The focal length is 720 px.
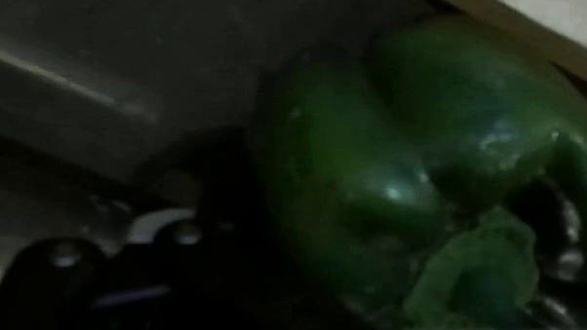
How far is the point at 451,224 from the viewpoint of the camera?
12.7cm

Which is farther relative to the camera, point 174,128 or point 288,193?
point 174,128

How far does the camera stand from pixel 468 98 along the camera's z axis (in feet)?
0.416

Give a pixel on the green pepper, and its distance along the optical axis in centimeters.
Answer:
(435, 162), 12.5 centimeters

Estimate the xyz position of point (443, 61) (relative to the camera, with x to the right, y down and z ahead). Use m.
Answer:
(0.028, -0.019, 0.133)

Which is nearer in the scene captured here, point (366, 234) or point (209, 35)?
point (366, 234)

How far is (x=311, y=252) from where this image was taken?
124mm

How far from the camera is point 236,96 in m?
0.201

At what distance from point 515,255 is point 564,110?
2.8 cm

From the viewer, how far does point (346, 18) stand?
19.0 centimetres

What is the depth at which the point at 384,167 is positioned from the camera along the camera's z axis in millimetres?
122

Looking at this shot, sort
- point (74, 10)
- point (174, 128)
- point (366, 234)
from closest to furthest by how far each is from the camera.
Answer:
point (366, 234) < point (74, 10) < point (174, 128)

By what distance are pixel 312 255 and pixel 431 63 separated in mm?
42

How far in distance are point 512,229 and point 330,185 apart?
1.37 inches

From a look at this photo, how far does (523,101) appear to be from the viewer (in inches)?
4.98

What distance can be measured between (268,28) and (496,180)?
0.088 metres

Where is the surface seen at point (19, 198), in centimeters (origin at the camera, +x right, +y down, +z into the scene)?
(-6.3, 0.7, 16.6)

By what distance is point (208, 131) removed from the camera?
0.206 metres
